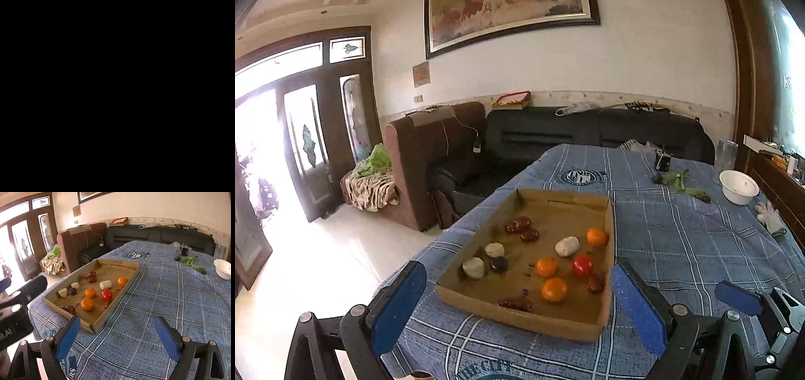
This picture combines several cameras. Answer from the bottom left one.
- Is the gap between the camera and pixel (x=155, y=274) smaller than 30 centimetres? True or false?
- False.
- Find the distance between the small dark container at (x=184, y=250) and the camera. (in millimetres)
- About 503 millimetres.
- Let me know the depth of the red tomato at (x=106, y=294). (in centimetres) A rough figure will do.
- About 27 centimetres.
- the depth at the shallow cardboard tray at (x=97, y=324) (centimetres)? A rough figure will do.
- About 19 centimetres.
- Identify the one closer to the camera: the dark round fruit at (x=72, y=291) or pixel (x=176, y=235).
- The dark round fruit at (x=72, y=291).
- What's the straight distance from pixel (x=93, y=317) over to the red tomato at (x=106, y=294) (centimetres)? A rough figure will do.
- About 7 centimetres.
